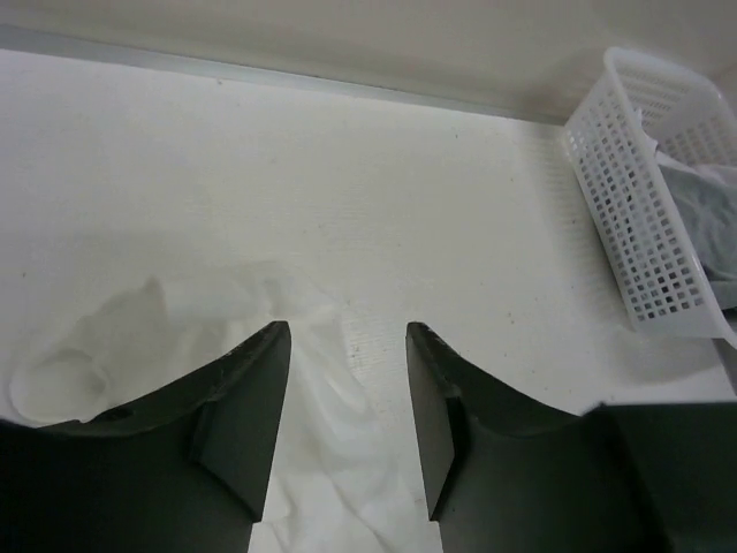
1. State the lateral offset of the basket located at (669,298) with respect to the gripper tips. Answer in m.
Right 0.320 meters
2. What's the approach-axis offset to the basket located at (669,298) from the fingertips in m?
Approximately 0.193 meters
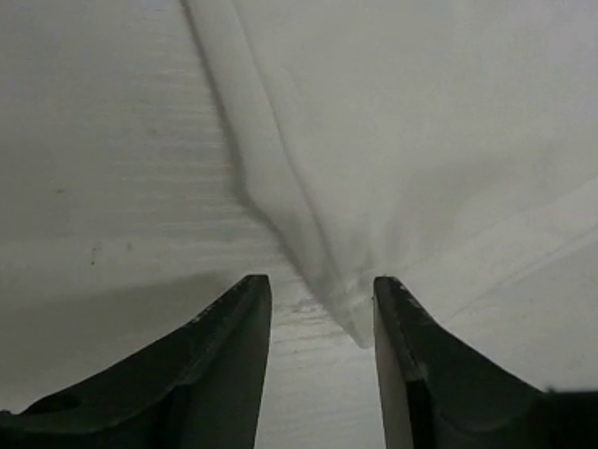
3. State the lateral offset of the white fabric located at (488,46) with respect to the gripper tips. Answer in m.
Right 0.048 meters
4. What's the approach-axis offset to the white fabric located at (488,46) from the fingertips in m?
Approximately 0.070 meters
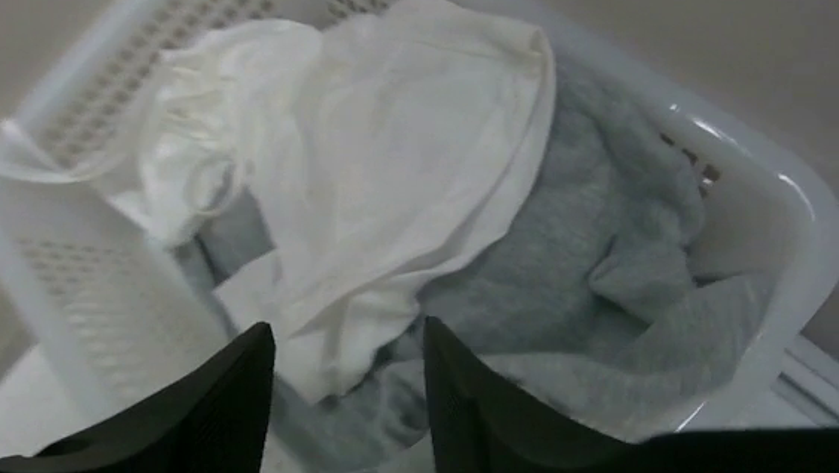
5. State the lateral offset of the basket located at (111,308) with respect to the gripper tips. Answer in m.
Left 0.142 meters
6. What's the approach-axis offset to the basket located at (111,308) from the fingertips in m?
Approximately 0.115 meters
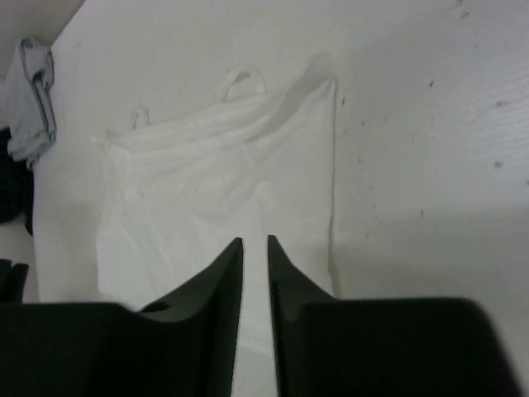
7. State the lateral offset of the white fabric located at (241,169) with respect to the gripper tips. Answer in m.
Left 0.014 meters
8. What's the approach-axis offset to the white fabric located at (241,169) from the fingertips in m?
Approximately 0.113 meters
